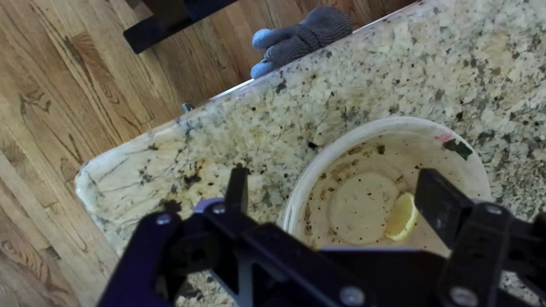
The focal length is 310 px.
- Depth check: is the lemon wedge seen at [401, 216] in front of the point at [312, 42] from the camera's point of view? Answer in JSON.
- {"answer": true}
